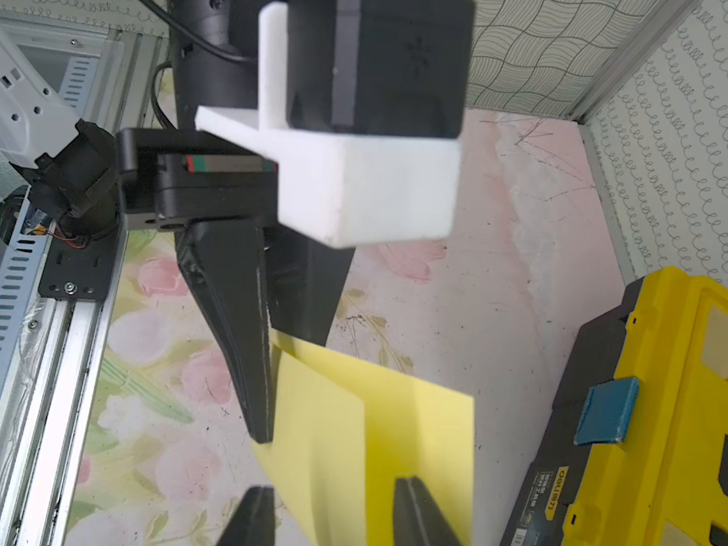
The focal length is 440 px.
How far ahead, along the approach direction, is the paper seen at [334, 464] from the gripper fingers?
21 mm
